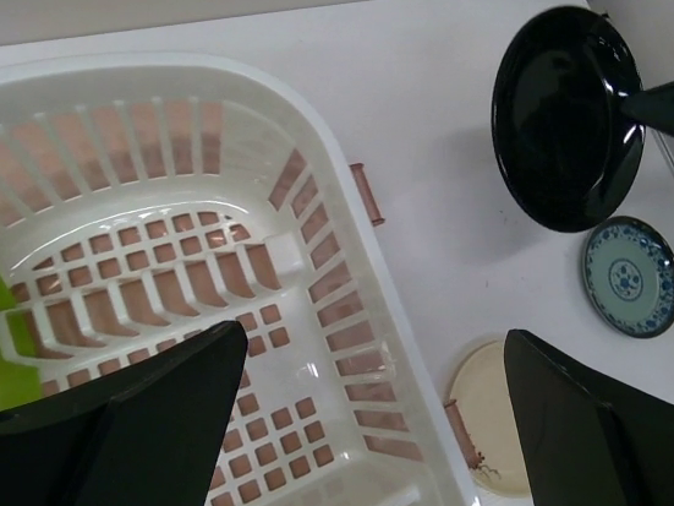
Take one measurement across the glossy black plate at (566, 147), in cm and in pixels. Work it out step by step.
Actual size ≈ 14.9 cm
Edges: (558, 7), (575, 230)
Apparent size = √((575 - 558)² + (230 - 7)²) = 224 px
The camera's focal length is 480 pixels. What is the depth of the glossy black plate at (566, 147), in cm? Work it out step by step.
Distance = focal length × actual size / apparent size = 480 × 14.9 / 224 = 31.9 cm
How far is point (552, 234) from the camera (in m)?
0.567
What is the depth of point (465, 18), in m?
0.596
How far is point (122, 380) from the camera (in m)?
0.096
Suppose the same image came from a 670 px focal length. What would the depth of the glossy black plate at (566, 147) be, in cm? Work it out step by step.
Distance = focal length × actual size / apparent size = 670 × 14.9 / 224 = 44.6 cm
